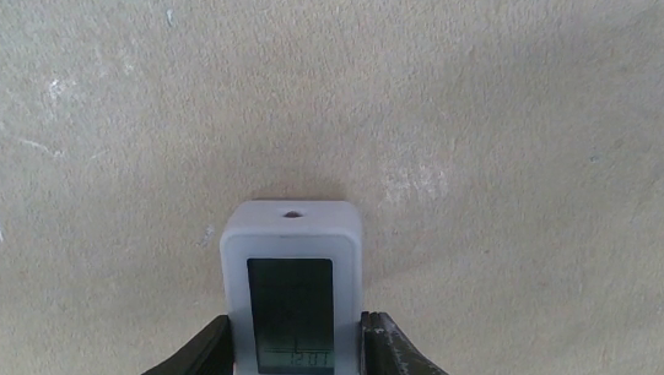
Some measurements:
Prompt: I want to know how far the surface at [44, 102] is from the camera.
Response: approx. 5.3 inches

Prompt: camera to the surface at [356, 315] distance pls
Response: approx. 5.3 inches

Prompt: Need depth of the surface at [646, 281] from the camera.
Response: approx. 7.0 inches

